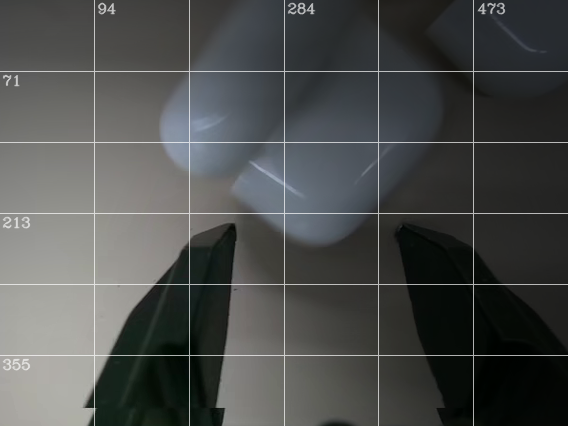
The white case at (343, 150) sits 0.076 metres from the camera.
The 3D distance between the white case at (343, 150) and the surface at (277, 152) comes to 0.013 metres.
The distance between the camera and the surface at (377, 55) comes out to 0.073 metres.
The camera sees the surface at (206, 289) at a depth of 0.071 metres.
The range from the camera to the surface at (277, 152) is 0.077 metres.
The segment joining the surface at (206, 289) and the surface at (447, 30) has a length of 0.070 metres.
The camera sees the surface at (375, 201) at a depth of 0.080 metres.
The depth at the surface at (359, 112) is 0.074 metres.
